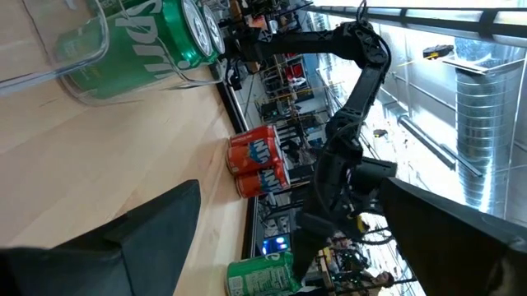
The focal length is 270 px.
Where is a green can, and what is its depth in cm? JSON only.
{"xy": [258, 275], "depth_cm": 43.6}
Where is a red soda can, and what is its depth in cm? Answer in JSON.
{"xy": [253, 156], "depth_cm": 67.3}
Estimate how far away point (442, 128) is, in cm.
376.1
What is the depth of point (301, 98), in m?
4.442
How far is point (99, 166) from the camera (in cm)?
25.6
